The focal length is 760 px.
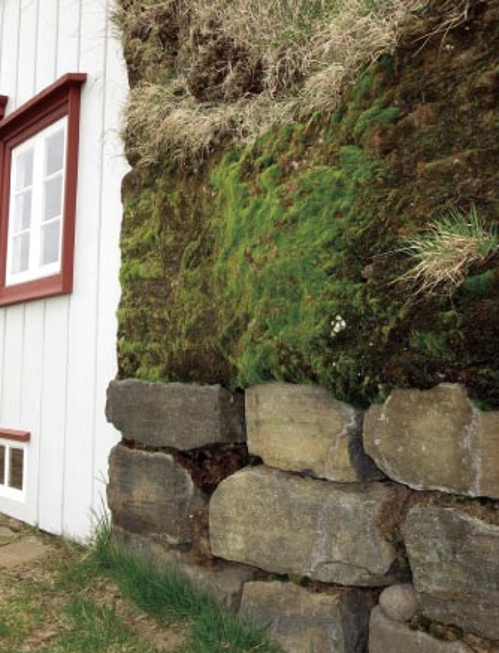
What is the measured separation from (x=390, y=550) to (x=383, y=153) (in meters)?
1.37

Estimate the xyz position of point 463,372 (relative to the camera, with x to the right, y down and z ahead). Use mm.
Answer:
(662, 143, 2395)

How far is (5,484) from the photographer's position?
18.5 feet

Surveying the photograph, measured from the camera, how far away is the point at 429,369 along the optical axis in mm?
2470

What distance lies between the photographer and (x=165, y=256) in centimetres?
382

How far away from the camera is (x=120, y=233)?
14.3 ft

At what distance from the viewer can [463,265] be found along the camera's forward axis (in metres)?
2.35

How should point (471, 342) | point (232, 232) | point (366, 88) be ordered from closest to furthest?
point (471, 342)
point (366, 88)
point (232, 232)

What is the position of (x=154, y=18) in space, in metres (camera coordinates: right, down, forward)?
(-0.51, -1.64, 4.05)

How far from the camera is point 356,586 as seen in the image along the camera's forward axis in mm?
2750

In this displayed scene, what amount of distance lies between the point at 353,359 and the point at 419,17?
122 cm

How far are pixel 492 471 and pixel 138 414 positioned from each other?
196 centimetres

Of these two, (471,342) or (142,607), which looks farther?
(142,607)

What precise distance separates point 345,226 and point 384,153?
0.29 m

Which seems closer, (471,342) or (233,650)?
(471,342)

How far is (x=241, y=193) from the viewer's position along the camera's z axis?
3.29 metres

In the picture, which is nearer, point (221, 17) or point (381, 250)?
point (381, 250)

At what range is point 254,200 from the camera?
322 centimetres

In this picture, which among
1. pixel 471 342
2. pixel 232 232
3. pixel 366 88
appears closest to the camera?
pixel 471 342

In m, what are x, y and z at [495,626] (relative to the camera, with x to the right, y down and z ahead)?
(0.72, 0.88, 2.28)

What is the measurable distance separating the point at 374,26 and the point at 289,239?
32.9 inches

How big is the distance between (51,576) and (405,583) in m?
2.18

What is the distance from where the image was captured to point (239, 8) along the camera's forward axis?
137 inches
